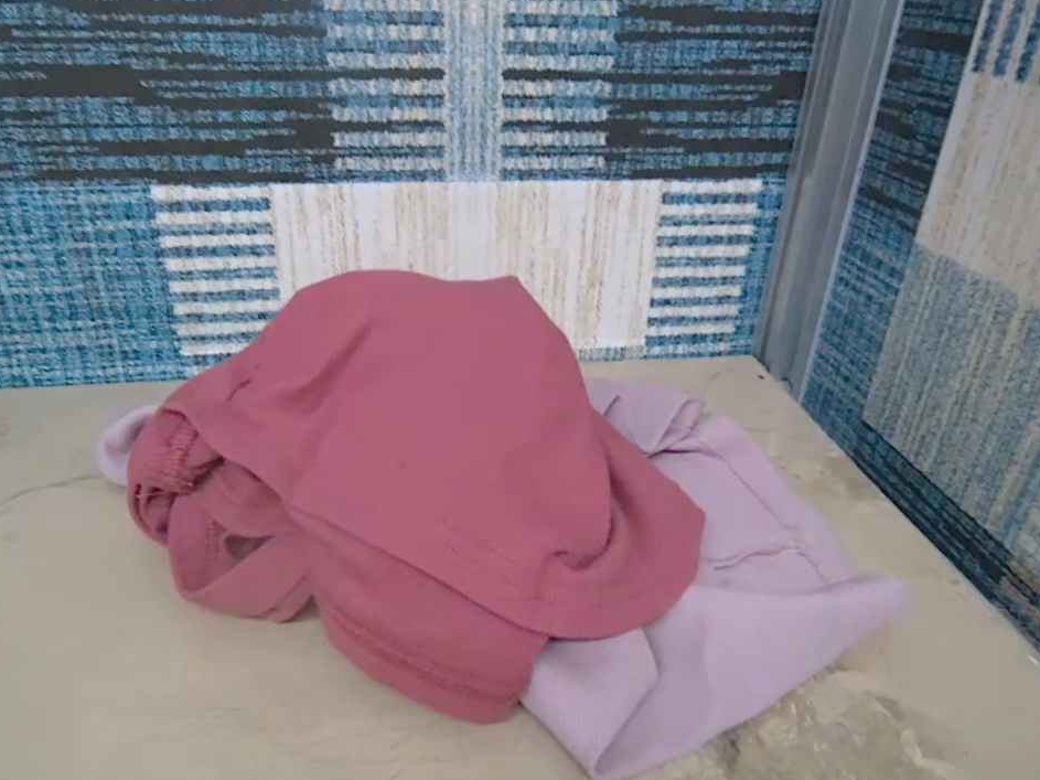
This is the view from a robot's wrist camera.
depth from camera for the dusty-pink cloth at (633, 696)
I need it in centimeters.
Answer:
25.5 cm
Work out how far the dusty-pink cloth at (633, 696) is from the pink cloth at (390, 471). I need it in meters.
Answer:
0.110 m
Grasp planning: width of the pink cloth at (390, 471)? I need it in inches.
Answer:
5.9 in
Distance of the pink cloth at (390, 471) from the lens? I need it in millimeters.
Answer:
252 mm
